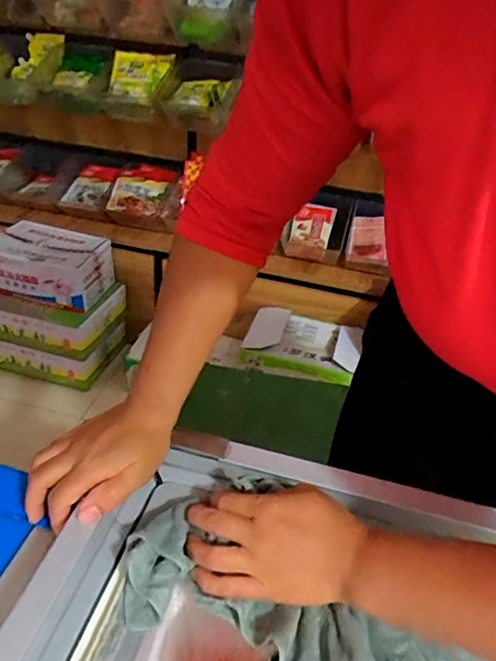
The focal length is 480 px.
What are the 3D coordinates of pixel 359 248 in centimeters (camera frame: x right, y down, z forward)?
(33.5, -24.6, 144.4)

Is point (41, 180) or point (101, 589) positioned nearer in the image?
point (101, 589)

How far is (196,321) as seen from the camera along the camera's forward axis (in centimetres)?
43.6

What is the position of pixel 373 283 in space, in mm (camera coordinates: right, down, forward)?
(380, -143, 1456)

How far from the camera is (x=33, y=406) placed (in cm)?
152.5

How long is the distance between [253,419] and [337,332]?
0.554 m

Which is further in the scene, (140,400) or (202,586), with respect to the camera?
(140,400)

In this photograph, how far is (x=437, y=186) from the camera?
23.7cm

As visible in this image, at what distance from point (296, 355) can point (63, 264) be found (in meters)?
0.734

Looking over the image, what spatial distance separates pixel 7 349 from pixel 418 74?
162.7 cm

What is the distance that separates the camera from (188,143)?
5.046 feet

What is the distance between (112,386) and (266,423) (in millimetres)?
751

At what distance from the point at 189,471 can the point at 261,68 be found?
34.9cm

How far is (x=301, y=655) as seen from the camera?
1.136 feet

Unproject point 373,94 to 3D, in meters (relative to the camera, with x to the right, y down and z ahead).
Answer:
(0.061, -0.116, 0.236)

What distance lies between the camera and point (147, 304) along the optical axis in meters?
1.681

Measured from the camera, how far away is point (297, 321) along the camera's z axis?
1516 mm

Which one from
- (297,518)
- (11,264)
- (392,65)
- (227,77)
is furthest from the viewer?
(11,264)

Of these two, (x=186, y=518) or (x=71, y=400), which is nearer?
(x=186, y=518)

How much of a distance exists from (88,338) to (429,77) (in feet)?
4.673

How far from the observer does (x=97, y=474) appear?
0.404 meters

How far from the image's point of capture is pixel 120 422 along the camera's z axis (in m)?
0.426

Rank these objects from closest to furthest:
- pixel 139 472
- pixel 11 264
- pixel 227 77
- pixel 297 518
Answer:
pixel 297 518, pixel 139 472, pixel 227 77, pixel 11 264
